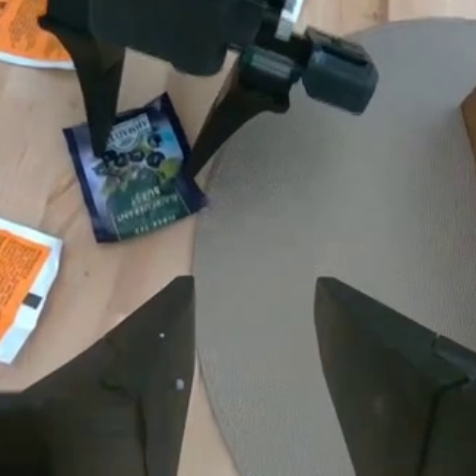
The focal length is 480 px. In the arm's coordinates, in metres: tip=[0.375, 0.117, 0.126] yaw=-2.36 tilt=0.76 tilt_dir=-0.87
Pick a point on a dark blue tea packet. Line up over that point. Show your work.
Dark blue tea packet: pixel (140, 192)
Where the gripper would land: (217, 359)
Gap right in the picture: about -0.043 m
Gap up in the picture: about 0.088 m
Picture right, in the arm's axes = (cos(yaw), sin(yaw)) = (cos(-2.36), sin(-2.36)) = (-0.710, -0.704)
Picture up, in the arm's axes = (-sin(yaw), cos(yaw)) = (0.704, -0.710)
Move = gap right * picture right + gap up * picture up = -0.043 * (-0.710, -0.704) + 0.088 * (0.704, -0.710) = (0.092, -0.032) m
Goal = tip + move = (0.375, 0.117) + (0.092, -0.032) = (0.467, 0.085) m
Length of the move = sqrt(0.092^2 + (-0.032)^2) = 0.097 m
Lined up to begin with (within 0.02 m)? 0.097 >= 0.02, so no
